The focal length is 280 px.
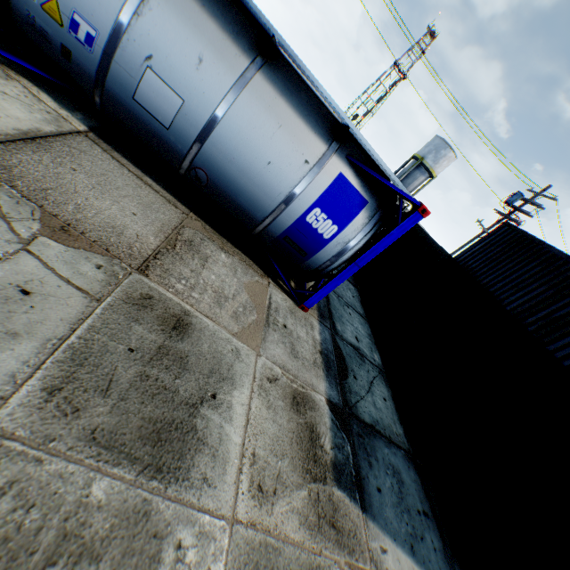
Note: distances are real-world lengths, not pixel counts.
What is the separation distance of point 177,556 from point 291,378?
2499mm

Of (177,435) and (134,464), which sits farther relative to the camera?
(177,435)

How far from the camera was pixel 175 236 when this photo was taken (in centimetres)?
451

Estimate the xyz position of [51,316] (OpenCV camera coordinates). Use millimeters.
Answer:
(-2022, 273, 2465)

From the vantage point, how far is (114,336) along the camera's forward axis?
276cm

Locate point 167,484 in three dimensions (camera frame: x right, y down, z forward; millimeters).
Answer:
(-943, 1603, 2295)

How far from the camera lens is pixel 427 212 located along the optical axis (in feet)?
16.0

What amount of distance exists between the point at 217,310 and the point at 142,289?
1066 mm

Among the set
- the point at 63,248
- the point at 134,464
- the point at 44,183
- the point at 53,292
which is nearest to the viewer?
the point at 134,464

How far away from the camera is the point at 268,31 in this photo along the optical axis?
14.0 ft

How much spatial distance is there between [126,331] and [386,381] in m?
6.01

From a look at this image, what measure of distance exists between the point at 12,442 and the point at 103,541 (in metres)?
0.87

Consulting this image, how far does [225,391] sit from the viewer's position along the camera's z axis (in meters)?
3.29

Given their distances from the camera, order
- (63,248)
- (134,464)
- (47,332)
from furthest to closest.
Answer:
(63,248), (47,332), (134,464)

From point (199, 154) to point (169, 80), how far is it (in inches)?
39.2

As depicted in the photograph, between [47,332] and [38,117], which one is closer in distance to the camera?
[47,332]

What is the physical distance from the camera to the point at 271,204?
4.93m

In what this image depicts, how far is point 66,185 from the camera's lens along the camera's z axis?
3541 millimetres

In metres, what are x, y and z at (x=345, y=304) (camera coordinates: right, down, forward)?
(1.77, 0.56, 8.41)

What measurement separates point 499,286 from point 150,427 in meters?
13.4

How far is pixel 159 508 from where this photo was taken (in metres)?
2.16

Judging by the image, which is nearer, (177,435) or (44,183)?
(177,435)

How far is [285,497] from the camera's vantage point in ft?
9.76
